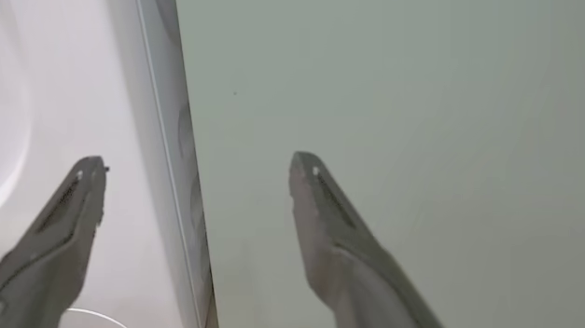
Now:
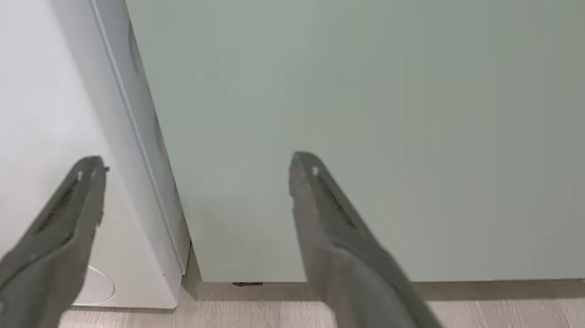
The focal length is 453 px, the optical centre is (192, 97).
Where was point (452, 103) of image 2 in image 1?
[449, 212]
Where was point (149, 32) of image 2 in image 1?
[205, 137]
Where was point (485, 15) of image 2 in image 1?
[476, 147]
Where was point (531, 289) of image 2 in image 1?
out of view
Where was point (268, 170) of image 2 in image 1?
[290, 254]
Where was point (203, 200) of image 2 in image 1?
[231, 274]
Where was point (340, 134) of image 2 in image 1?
hidden
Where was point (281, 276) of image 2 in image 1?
out of view
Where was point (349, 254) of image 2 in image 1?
on the gripper
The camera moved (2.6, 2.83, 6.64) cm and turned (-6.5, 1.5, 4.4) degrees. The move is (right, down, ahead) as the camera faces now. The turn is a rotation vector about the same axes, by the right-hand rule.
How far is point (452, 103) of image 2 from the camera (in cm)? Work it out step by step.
Same point in image 1: (449, 212)
Lens distortion: small
With the camera's turn undone = (449, 212) rotated by (6.5, -1.5, -4.4) degrees = (435, 139)
Shift in y = 139 - 103 = 36 px
Pixels from centre = 139 - 97 = 42 px
Depth = (focal length * move down - pixels from centre * move ahead) / shift = (453 * 2.83 - 42 * 6.64) / 36 = (1281.99 - 278.88) / 36 = 1003.11 / 36 = 27.9 cm
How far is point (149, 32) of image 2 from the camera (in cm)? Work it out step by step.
Same point in image 1: (205, 137)
Lens distortion: small
With the camera's turn undone = (205, 137) rotated by (6.5, -1.5, -4.4) degrees = (194, 85)
Shift in y = 85 - 32 = 53 px
Pixels from centre = 85 - 97 = -12 px
Depth = (focal length * move down - pixels from centre * move ahead) / shift = (453 * 2.83 - (-12) * 6.64) / 53 = (1281.99 - (-79.68)) / 53 = 1361.67 / 53 = 25.7 cm
